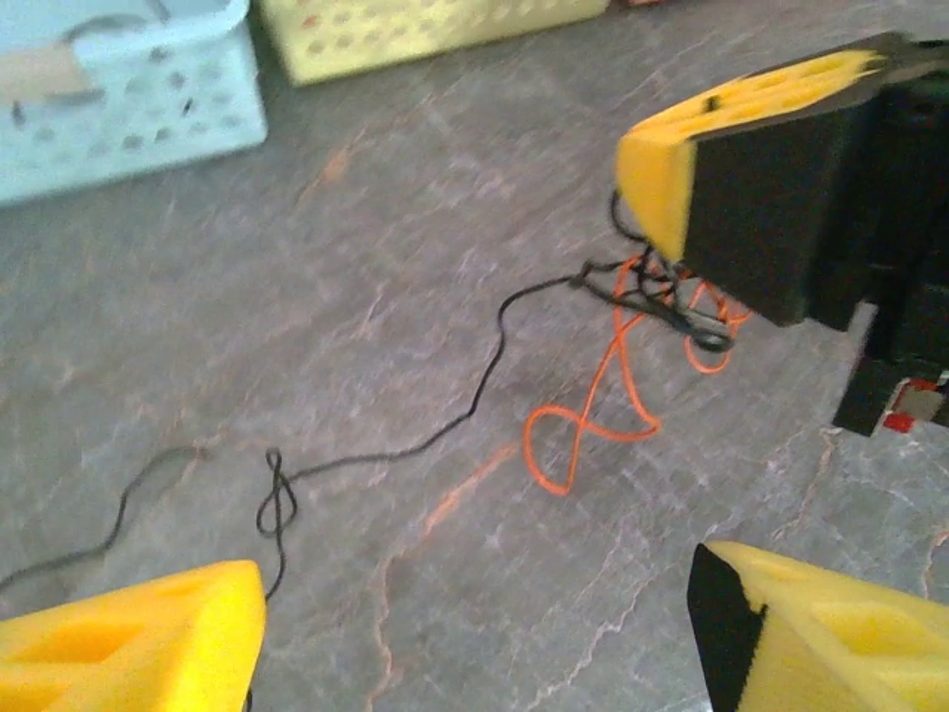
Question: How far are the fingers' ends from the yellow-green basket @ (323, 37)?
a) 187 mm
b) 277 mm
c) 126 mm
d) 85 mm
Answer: b) 277 mm

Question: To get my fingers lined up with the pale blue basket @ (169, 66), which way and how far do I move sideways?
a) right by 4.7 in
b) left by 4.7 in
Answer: b) left by 4.7 in

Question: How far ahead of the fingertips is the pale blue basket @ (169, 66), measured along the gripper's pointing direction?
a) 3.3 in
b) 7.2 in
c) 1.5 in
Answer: b) 7.2 in

